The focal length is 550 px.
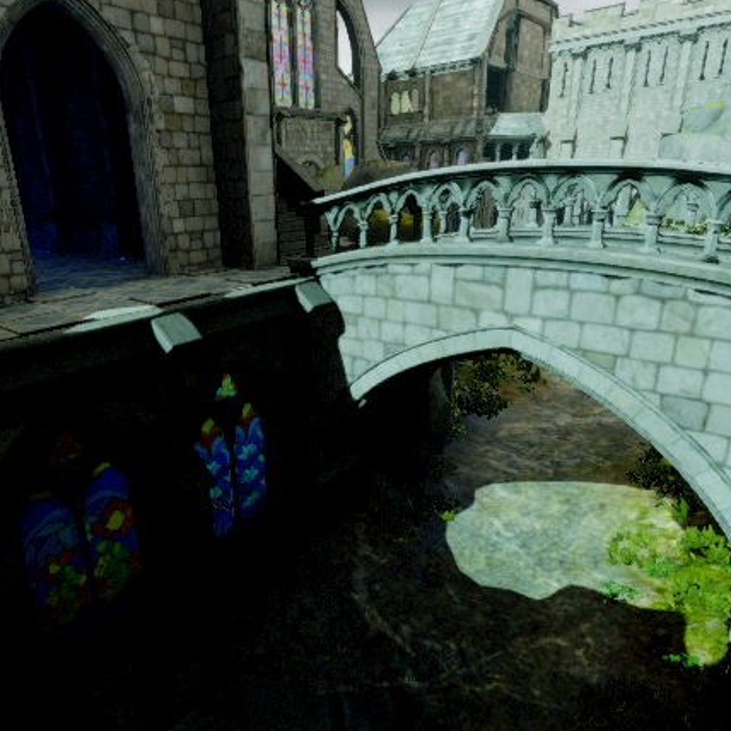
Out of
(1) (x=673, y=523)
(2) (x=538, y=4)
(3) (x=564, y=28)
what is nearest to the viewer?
(1) (x=673, y=523)

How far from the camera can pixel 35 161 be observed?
1669 centimetres

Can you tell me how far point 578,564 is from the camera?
39.8 ft

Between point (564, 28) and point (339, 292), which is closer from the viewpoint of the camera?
point (339, 292)

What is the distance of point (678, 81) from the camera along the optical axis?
3872 centimetres

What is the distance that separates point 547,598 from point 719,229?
7426mm

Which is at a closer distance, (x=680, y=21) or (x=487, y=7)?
(x=680, y=21)

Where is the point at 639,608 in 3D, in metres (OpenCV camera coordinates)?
(4.99, 4.51, 10.65)

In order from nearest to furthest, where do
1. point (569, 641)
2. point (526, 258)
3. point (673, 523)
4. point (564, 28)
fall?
1. point (526, 258)
2. point (569, 641)
3. point (673, 523)
4. point (564, 28)

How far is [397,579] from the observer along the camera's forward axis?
11320 mm

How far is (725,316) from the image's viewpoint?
738 centimetres

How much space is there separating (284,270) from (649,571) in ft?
31.4

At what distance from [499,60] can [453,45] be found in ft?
12.7

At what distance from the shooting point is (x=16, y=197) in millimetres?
8714

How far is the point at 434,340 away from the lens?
9792 mm

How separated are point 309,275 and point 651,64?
39.4 metres

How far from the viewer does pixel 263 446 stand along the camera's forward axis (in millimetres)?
11596

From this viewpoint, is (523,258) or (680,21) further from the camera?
(680,21)

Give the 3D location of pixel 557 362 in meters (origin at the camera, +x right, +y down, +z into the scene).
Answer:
(2.87, -0.04, 8.71)

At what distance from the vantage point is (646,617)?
10430 millimetres

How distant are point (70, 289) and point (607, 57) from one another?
43191 millimetres

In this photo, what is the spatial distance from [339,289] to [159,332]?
4.00 metres

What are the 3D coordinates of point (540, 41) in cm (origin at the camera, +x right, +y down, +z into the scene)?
(1512, -2864, 5079)
